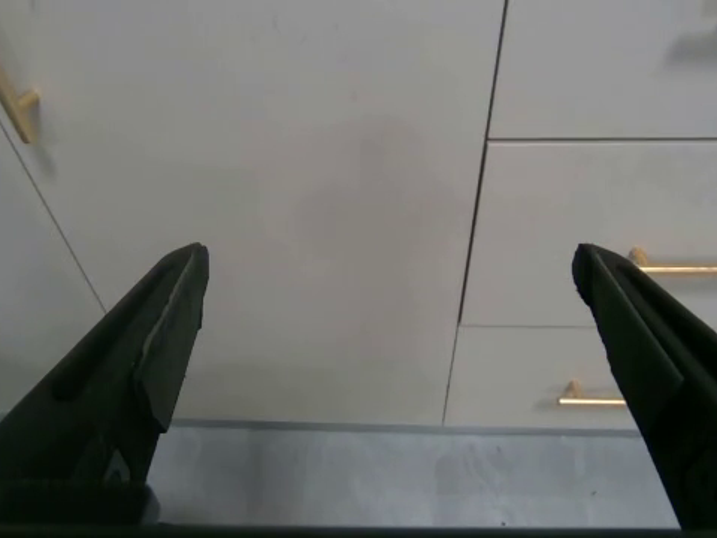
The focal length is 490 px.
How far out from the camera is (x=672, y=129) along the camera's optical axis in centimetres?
35.1

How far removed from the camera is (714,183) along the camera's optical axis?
382mm

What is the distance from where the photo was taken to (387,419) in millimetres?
645

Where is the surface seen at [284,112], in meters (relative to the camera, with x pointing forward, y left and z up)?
(0.349, 0.053, 0.113)

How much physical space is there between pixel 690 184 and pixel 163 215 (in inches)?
17.12

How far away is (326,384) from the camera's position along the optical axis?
1.940ft

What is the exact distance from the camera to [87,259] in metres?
0.454

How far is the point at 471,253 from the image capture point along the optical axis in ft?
1.437

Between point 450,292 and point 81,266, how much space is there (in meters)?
0.357

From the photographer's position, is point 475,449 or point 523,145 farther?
point 475,449

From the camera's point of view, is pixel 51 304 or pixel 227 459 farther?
pixel 227 459

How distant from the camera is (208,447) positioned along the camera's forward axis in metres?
0.733

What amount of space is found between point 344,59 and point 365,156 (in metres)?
0.075

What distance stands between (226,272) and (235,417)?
0.278 meters

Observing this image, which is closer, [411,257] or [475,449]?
[411,257]

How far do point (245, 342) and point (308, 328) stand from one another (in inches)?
3.02

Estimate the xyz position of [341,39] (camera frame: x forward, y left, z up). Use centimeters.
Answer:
(31.3, 1.1, 14.9)

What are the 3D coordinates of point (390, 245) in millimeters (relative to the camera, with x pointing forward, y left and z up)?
(434, -28, 20)

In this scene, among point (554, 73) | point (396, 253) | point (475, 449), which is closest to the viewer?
point (554, 73)

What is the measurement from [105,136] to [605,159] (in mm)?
382

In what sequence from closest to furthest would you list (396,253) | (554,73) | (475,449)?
(554,73)
(396,253)
(475,449)

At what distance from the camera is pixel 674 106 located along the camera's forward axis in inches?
13.37

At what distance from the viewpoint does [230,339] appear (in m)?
0.535
